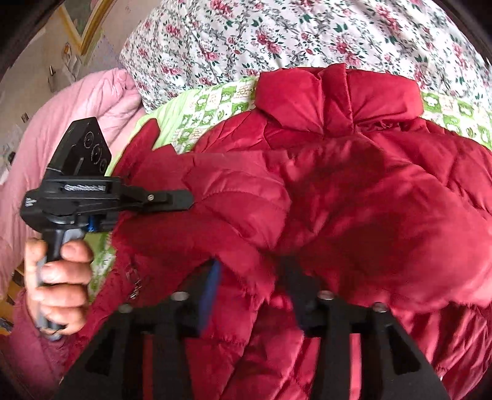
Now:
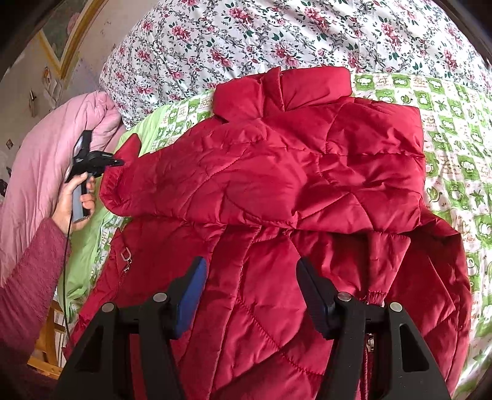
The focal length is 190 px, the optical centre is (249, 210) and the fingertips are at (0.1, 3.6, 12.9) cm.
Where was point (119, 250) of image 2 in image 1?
[125, 267]
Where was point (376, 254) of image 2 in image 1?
[459, 331]
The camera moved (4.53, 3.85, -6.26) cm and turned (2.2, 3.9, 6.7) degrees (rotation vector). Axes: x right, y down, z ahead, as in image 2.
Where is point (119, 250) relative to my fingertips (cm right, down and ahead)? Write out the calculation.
In image 1: (125, 267)
Lens distortion: too large to triangulate
Depth by eye ≈ 25.2 cm
Right of the camera ≈ -21.3 cm
Down from the camera ≈ 6.5 cm
From the fingertips = (right, down, depth) - fingertips = (-21.3, 6.5, 25.2) - (0.1, 3.6, 12.9) = (-21.4, 2.9, 12.3) cm
Between the fingers? no
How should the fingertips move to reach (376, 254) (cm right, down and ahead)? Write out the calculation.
In image 1: (459, 331)
Lens distortion: too large to triangulate
Depth by eye ≈ 12.0 cm
Right of the camera ≈ 9.8 cm
Down from the camera ≈ 3.4 cm
From the fingertips = (right, down, depth) - fingertips = (9.8, 3.4, 12.0) - (0.1, 3.6, 12.9) = (9.7, -0.2, -0.9) cm
Between the fingers? no
